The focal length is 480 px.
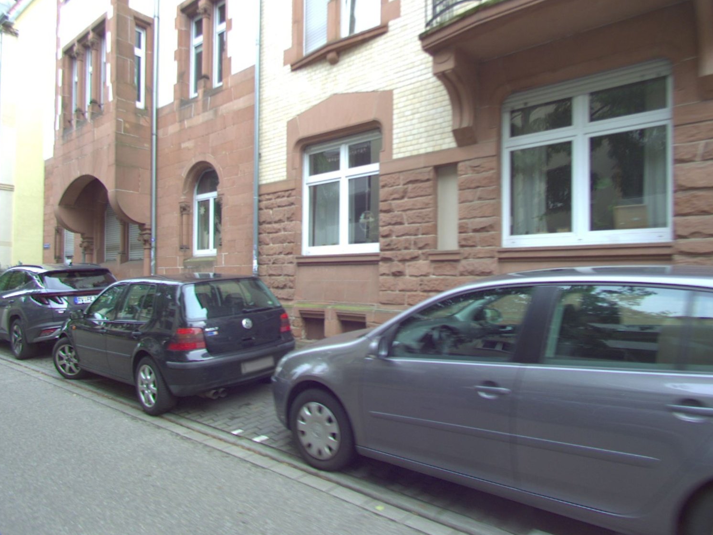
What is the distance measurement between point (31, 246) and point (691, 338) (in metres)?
24.8

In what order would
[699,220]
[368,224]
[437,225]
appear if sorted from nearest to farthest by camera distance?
[699,220] < [437,225] < [368,224]

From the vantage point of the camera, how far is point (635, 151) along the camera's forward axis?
10236 millimetres

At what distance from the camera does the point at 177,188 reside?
11.2 m

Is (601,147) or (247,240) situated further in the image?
(601,147)

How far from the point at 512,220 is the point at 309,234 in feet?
12.4

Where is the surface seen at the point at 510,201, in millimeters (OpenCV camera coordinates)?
(2048, -855, 6452)

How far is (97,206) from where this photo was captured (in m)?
14.0

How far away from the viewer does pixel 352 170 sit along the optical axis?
8117mm

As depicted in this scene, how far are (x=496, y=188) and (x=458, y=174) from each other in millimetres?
703

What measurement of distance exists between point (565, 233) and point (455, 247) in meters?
1.44

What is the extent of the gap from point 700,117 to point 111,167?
11.3m

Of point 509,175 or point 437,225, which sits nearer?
point 509,175

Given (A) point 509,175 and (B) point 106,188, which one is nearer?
(A) point 509,175

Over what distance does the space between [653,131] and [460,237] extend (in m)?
2.58

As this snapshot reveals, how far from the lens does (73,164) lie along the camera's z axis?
12.6m

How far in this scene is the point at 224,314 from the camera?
505cm

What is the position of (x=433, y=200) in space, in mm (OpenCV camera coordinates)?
(1107, -932, 6869)

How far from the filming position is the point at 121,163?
11192 mm

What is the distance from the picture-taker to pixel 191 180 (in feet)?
36.2

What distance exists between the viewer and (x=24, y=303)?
25.8 ft

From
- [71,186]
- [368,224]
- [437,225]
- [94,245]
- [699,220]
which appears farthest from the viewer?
[94,245]

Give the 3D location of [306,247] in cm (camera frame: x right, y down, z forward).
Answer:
(-92, -35, 876)
